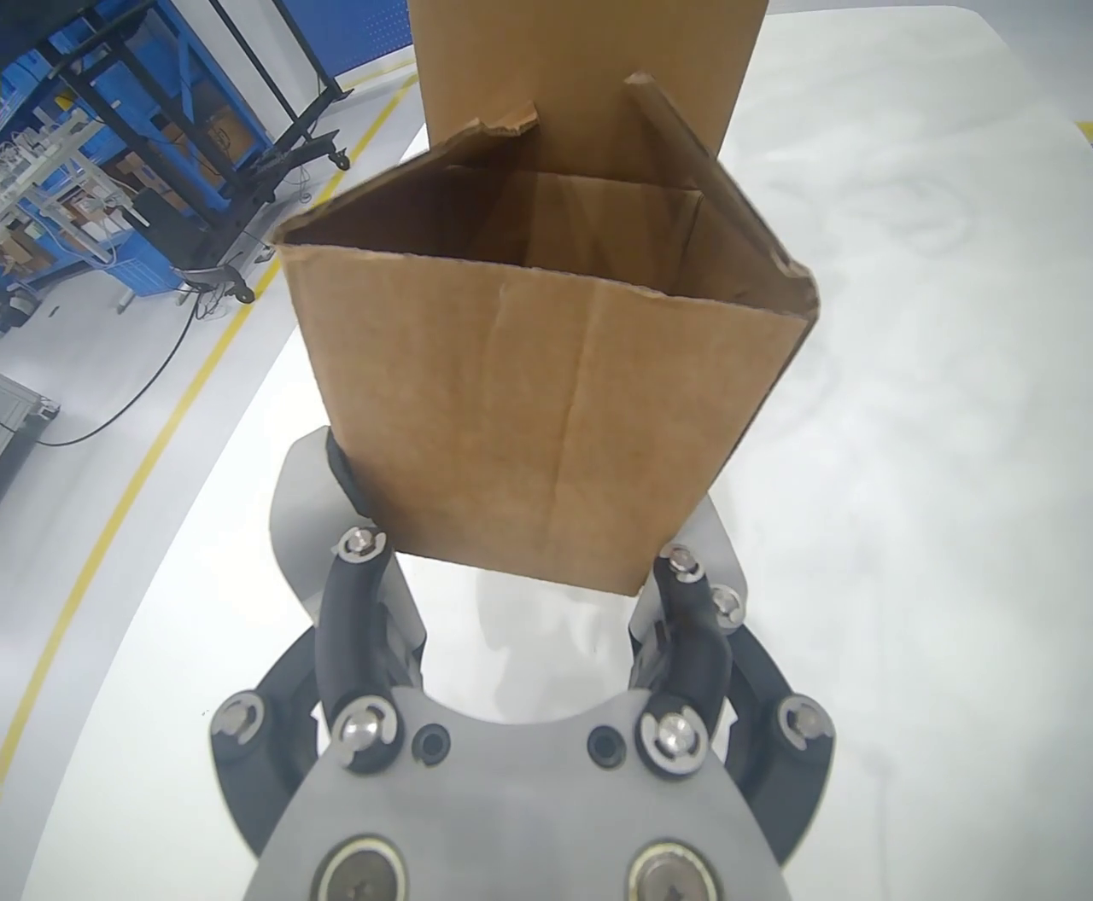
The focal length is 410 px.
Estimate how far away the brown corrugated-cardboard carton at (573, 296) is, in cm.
6.0
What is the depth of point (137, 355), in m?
1.95
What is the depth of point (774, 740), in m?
0.07
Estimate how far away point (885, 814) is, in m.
0.12
